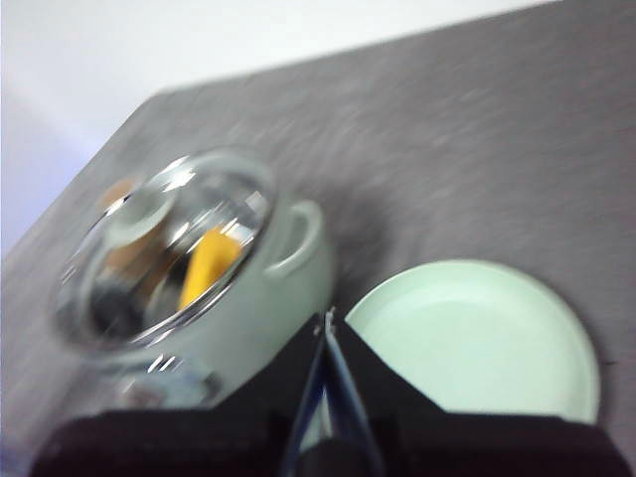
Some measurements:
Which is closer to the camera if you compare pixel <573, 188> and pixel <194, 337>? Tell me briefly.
Pixel <194, 337> is the nearer one.
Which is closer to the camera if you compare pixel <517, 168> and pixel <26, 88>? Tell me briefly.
Pixel <517, 168> is the nearer one.
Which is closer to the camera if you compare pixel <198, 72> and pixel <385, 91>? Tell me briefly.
Pixel <385, 91> is the nearer one.
